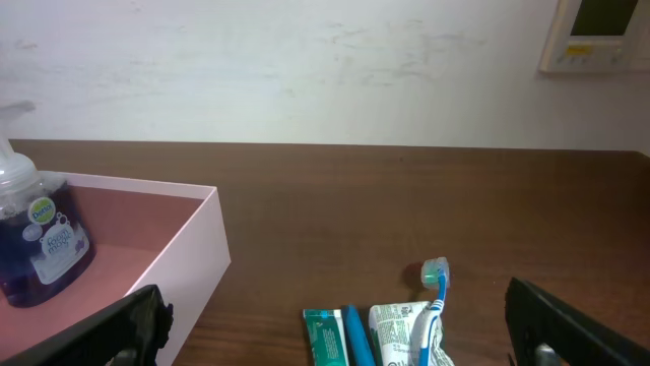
Question: From the viewpoint of someone standing in front of the camera but facing toward the lens, on which side, left or right, does the white cap at (18, 174) sit relative to the toothpaste tube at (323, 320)? Answer in JSON.
Answer: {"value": "right"}

Question: Is the gripper's horizontal pixel coordinate smaller or larger than the white cap at (18, 174)'s, when x is measured from the left edge of the camera image? Answer in JSON.
Answer: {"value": "larger"}

